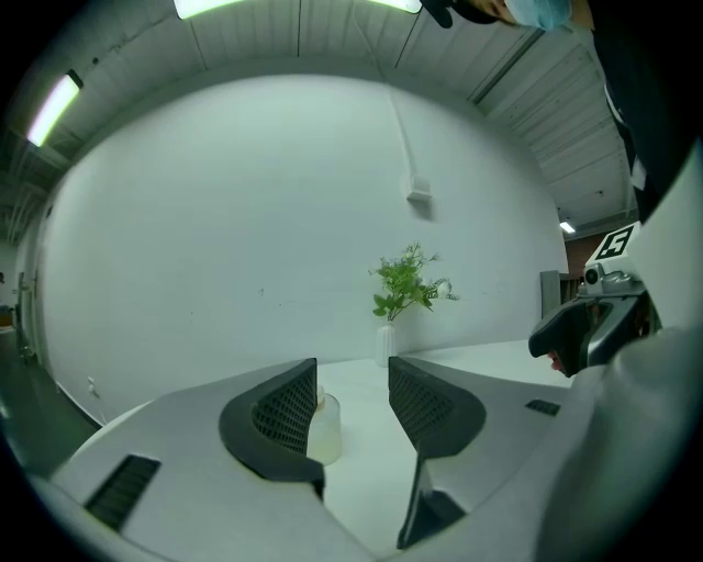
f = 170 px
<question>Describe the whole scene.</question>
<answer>A gripper with two dark, textured fingers reaches over a white table, with a pale container partly hidden behind its left finger. Farther back, a white vase with green leafy stems stands near a plain white wall. Another gripper is at the right, and a person in a face mask is partly visible at the top right.</answer>
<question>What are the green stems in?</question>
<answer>A white vase</answer>
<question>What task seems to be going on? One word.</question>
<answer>Grasping</answer>
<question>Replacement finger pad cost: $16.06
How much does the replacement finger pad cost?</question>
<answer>$16.06</answer>
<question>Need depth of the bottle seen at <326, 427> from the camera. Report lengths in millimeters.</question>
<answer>152</answer>
